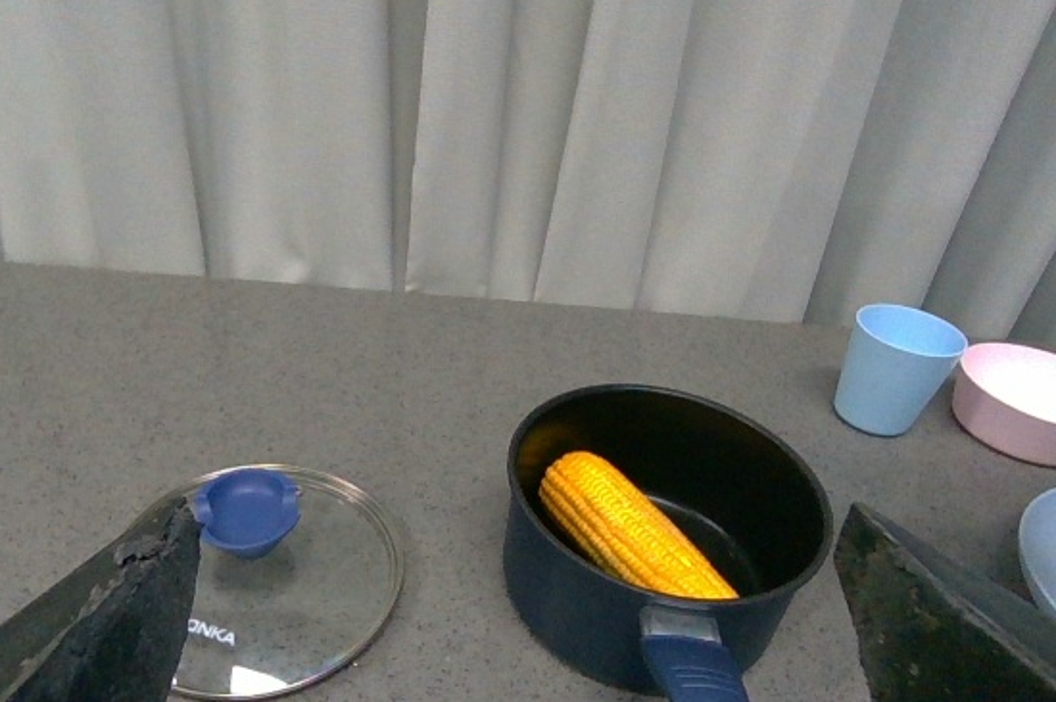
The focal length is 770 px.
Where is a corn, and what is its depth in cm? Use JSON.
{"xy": [601, 509], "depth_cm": 41.8}
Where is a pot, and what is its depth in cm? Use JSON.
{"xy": [738, 490], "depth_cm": 45.7}
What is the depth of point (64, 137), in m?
0.67
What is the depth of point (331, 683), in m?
0.38
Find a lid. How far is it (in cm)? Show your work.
Position in the image: (285, 612)
Edges: (261, 464), (298, 690)
Apparent size = √((298 - 261)² + (690 - 464)²) = 229 px
Real size ≈ 12.2 cm
Depth = focal length · real size / apparent size = 770 · 12.2 / 229 = 41.0 cm
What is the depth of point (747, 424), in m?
0.44
